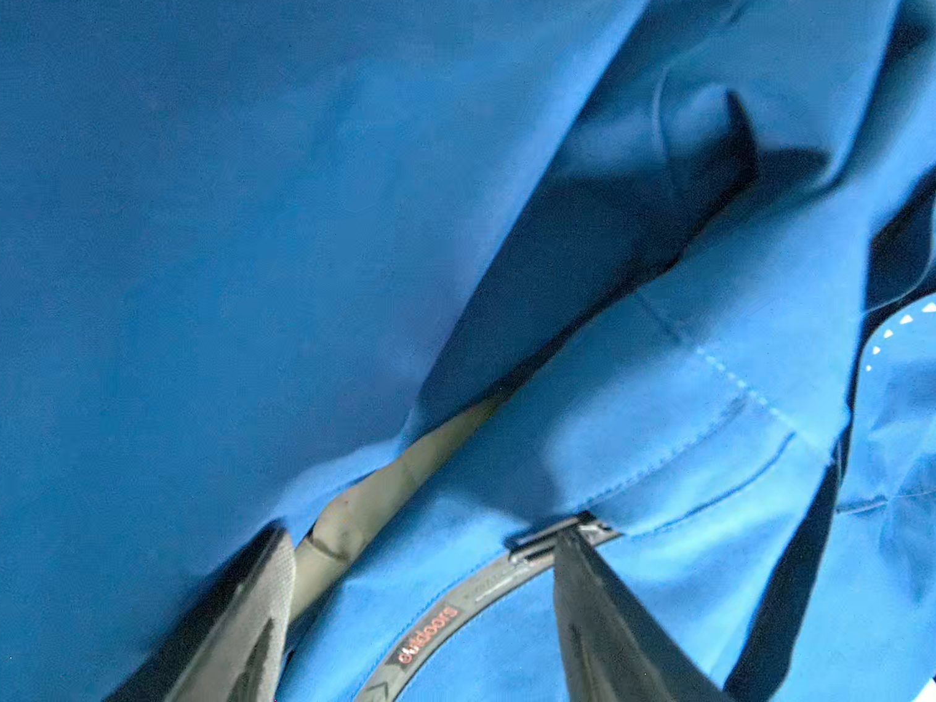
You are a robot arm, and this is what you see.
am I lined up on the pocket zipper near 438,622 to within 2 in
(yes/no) yes
